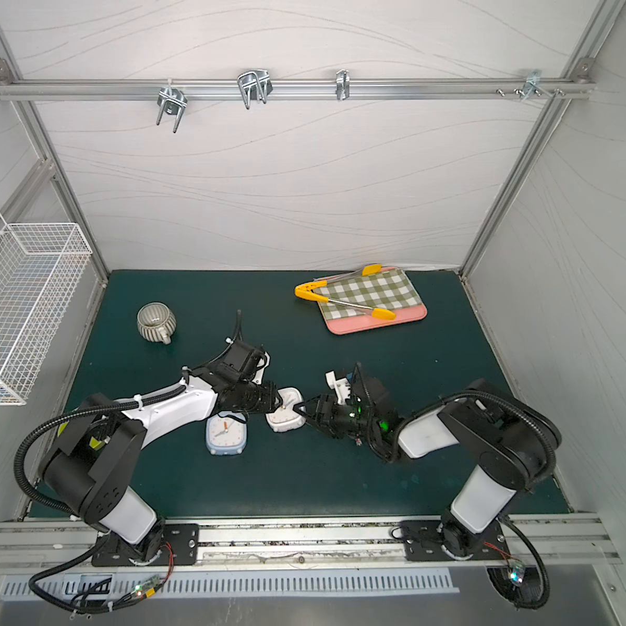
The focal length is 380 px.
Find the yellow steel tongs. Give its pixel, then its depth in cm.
(303, 290), 115.1 cm
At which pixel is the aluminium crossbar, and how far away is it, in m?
(262, 86), 0.757 m
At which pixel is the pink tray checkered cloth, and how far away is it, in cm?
(356, 302), 115.4 cm
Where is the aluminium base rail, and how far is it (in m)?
(547, 541), 0.772 m
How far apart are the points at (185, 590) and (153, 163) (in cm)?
95.2
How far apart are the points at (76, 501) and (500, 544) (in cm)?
78.1
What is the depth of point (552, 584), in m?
0.706
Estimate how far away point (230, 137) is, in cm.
93.0
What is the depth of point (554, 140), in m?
0.909
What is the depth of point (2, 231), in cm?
75.8
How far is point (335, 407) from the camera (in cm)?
83.1
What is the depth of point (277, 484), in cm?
82.4
